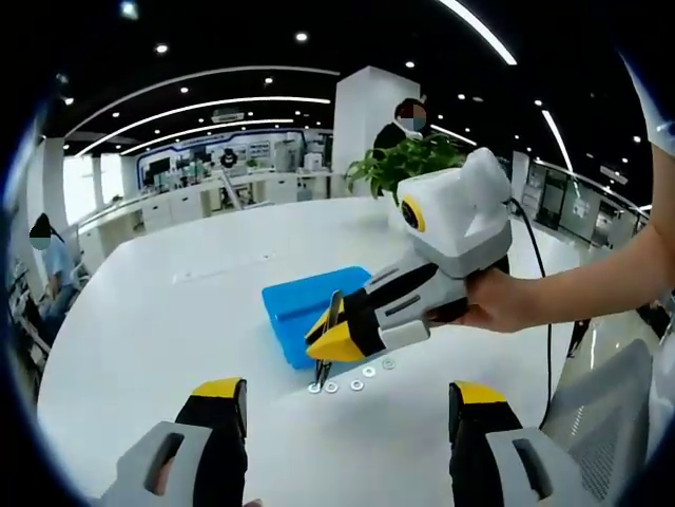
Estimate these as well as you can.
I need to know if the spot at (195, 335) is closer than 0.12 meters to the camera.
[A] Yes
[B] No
B
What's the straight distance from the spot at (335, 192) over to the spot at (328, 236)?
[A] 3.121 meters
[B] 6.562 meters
A
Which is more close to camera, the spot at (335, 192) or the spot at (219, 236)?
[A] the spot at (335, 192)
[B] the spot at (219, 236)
B
